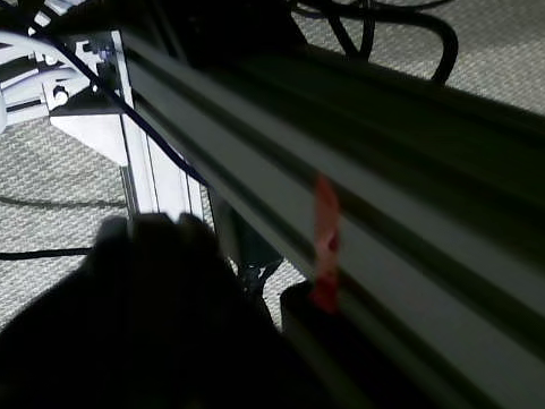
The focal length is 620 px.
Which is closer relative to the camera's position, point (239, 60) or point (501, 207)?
point (501, 207)

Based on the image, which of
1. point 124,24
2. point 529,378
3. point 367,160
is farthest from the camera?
point 124,24

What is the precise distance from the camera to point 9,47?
447 mm

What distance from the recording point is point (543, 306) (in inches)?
5.52

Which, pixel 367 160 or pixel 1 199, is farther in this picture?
pixel 1 199

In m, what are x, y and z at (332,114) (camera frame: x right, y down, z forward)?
(0.019, -0.031, 0.229)

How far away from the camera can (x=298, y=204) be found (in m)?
0.235

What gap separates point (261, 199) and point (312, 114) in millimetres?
48

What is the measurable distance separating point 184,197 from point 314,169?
1.175 feet

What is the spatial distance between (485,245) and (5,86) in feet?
1.334

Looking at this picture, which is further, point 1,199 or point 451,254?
point 1,199

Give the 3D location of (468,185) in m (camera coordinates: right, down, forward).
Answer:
(0.048, -0.004, 0.172)

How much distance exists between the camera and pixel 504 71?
0.772 meters

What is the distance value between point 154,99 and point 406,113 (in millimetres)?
228

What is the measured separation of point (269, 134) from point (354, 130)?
4.3cm

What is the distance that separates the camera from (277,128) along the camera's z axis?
0.793 ft

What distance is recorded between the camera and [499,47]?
2.472 ft

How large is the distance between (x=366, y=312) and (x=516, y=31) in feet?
2.075

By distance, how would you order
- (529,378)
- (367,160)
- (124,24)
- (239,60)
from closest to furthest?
(529,378), (367,160), (239,60), (124,24)

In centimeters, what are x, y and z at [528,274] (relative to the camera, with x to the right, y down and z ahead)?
(5.2, 1.5, 14.2)

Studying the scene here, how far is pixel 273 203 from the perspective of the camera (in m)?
0.255

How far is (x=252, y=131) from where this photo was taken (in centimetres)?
26.4

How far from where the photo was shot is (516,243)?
0.148 meters
